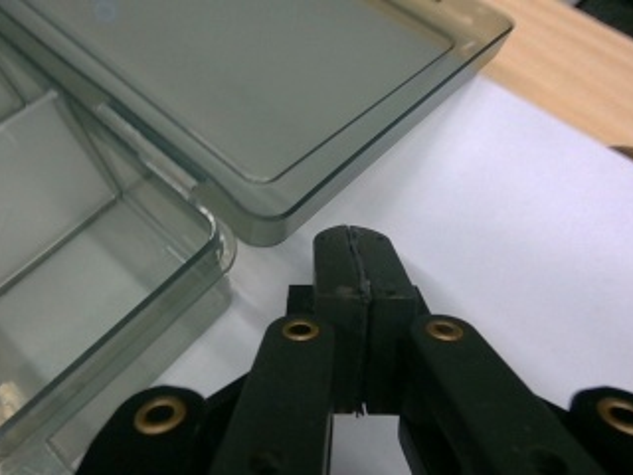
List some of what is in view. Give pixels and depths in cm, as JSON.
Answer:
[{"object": "white sheet", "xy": [535, 258], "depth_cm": 12.5}, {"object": "opened lid", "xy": [230, 80], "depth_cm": 14.8}, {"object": "box tray", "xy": [42, 246], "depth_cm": 11.3}]

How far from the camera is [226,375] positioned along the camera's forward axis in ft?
0.35

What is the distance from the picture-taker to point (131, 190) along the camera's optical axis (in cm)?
12.1

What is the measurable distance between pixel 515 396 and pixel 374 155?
0.311ft

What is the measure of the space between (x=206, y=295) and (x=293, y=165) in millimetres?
50

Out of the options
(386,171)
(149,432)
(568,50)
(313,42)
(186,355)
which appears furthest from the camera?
(568,50)

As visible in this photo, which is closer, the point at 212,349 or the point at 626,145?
the point at 212,349

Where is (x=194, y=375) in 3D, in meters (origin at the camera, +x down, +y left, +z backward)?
(0.034, 0.030, -0.106)

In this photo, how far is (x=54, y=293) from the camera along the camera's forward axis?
0.363 feet

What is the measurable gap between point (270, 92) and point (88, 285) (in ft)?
0.28

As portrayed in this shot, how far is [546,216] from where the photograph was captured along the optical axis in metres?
0.13

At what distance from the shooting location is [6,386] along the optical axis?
101 mm

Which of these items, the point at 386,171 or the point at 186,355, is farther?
the point at 386,171

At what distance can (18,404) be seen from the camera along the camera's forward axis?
9.9cm

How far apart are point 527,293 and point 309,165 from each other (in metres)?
0.07

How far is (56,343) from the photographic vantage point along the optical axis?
0.11 m

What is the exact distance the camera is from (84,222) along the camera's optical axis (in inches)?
4.67

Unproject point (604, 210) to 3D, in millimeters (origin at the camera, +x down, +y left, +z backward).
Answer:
(-8, -88, -132)
